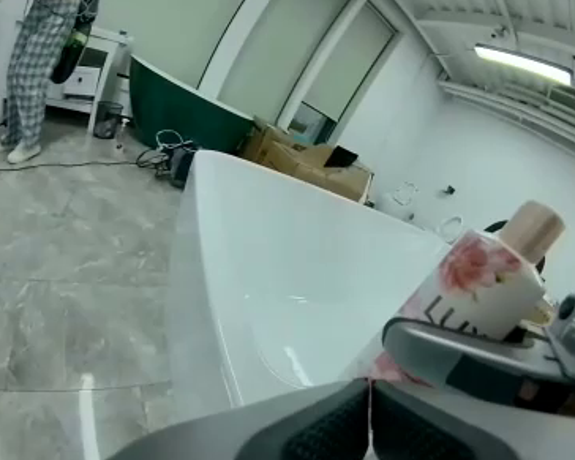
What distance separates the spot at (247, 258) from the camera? 0.88 m
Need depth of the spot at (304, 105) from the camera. 3.27 m
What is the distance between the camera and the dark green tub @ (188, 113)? 2.09 m
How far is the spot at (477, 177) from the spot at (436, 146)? 0.99 m
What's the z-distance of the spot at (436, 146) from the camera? 3.50 m
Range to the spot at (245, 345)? 0.22 m
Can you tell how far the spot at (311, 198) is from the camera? 0.89 m
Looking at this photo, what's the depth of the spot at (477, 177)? 2.83 m
